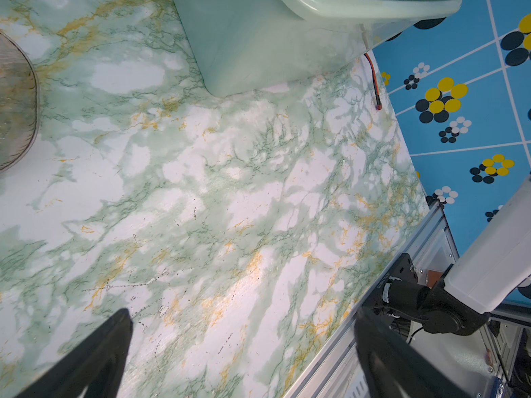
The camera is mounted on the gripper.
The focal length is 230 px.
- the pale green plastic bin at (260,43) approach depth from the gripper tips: 19.6cm
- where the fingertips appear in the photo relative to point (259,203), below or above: Below
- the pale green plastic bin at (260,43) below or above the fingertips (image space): Above
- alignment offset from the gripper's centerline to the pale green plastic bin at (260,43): Right by 2.1cm, then up by 10.8cm
